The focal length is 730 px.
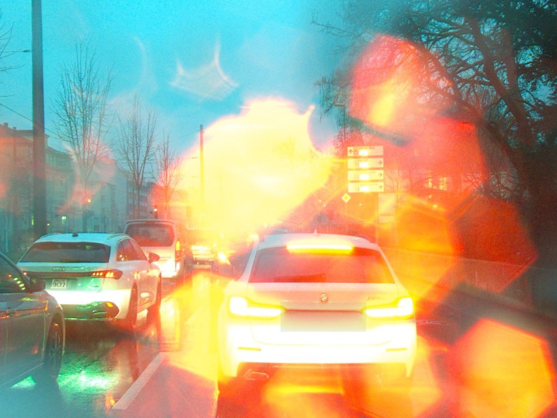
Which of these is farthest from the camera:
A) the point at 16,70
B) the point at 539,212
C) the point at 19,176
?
the point at 19,176

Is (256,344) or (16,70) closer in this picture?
(256,344)

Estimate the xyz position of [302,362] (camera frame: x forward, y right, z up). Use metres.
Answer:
(5.99, 0.19, -1.20)

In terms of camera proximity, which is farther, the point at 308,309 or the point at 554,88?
the point at 554,88

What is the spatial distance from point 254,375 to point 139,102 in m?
29.8

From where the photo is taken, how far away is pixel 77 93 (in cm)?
2413

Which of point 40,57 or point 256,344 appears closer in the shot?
point 256,344

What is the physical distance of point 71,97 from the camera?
23.8 m

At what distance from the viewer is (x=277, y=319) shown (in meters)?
6.10

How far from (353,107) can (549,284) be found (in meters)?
18.3

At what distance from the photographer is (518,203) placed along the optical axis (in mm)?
19737

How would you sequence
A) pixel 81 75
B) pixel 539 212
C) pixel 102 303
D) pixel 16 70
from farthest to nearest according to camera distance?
pixel 81 75 > pixel 539 212 > pixel 16 70 > pixel 102 303

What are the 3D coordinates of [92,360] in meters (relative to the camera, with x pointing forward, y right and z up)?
(10.30, -2.63, -2.04)

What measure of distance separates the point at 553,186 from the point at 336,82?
67.5ft

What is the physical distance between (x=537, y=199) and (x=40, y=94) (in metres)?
12.5

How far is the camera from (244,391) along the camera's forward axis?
234 inches

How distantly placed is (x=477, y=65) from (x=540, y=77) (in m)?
10.1

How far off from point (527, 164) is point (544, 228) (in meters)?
1.98

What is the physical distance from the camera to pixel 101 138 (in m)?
24.6

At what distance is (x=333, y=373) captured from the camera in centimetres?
598

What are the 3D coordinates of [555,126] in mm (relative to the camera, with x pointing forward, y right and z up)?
(14649, 5554, 1566)

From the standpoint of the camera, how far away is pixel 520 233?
18.3 m

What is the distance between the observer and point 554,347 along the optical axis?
376 inches
